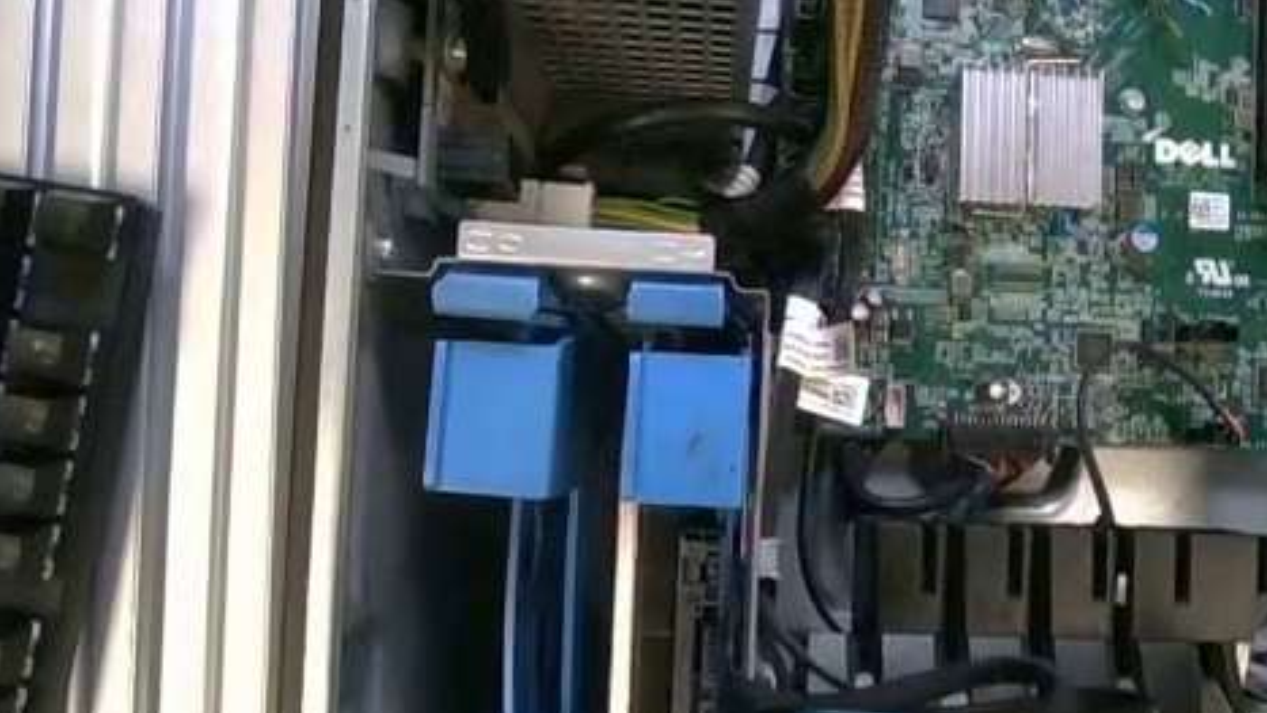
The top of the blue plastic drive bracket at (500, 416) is 16 centimeters above the table.
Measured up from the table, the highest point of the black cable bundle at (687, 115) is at 10 centimeters.
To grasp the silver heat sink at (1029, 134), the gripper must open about 4 centimeters.
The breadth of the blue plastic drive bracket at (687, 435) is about 2 centimeters.
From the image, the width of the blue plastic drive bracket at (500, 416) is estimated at 2 centimeters.
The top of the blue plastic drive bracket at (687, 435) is 15 centimeters above the table.
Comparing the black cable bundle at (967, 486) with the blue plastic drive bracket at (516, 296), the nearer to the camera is the blue plastic drive bracket.
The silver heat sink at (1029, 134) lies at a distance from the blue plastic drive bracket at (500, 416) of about 20 centimeters.
